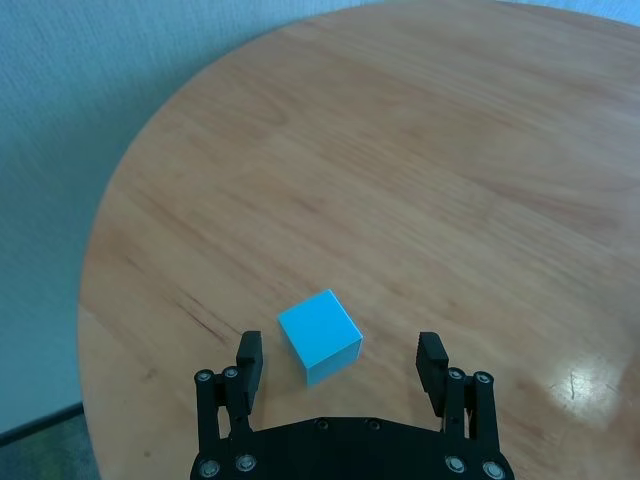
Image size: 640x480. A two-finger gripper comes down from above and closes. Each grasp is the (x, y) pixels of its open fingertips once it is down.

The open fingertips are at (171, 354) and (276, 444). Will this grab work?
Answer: No

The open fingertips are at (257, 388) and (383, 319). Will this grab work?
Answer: Yes

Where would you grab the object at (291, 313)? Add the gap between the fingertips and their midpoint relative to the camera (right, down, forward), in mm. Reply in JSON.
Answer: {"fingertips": [[273, 370], [361, 320]], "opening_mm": 52, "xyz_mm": [2, 52, 202]}

